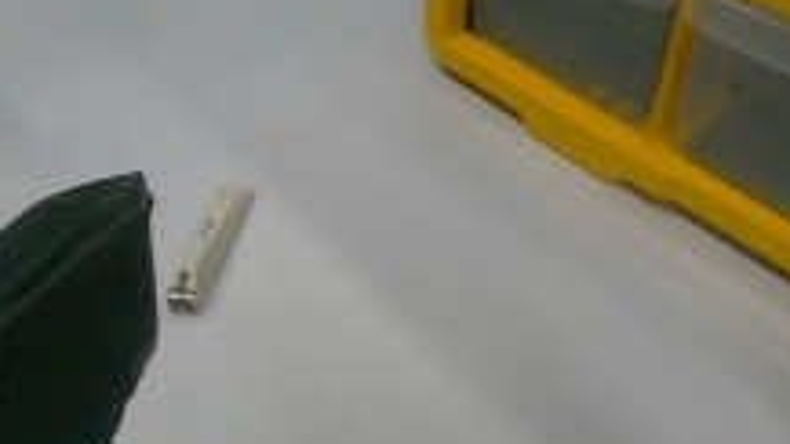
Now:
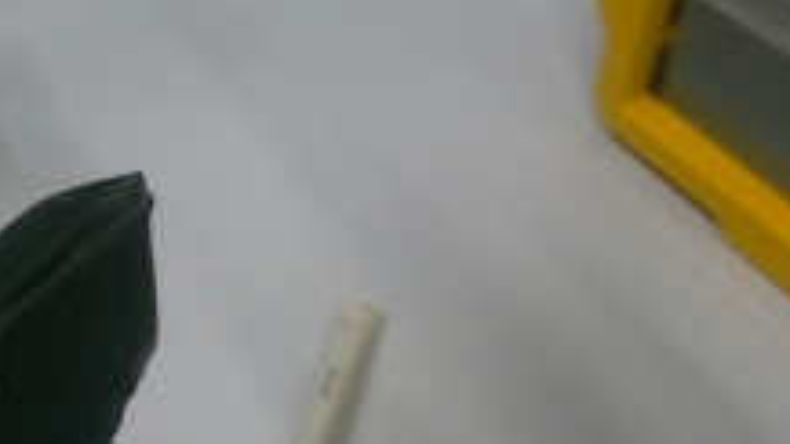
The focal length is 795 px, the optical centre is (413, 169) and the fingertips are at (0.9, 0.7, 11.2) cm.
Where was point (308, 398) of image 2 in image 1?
[190, 234]
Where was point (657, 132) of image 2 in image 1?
[472, 56]
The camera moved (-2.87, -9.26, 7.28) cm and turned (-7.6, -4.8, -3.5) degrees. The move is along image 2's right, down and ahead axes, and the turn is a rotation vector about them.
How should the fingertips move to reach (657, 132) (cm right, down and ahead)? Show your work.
Match in image 1: (472, 56)
Lens distortion: small
Without the rotation = (472, 56) rotated by (7.6, 4.8, 3.5) degrees = (553, -50)
Shift in y = -50 − 132 = -182 px
Pixels from centre = -50 − 169 = -219 px
Depth = (focal length × move down − pixels from centre × move ahead) / shift = (795 × (-9.26) − (-219) × 7.28) / (-182) = (-7361.7 − (-1594.32)) / (-182) = -5767.38 / (-182) = 31.7 cm
Right of the camera = (x − centre x) × depth / focal length = (657 − 413) × 31.7 / 795 = 9.7 cm
Down from the camera = (y − centre y) × depth / focal length = (132 − 169) × 31.7 / 795 = -1.5 cm
Offset = (right, down, depth) − fingertips = (9.7, -1.5, 31.7) − (0.9, 0.7, 11.2) = (8.8, -2.2, 20.5) cm
Between the fingers? no
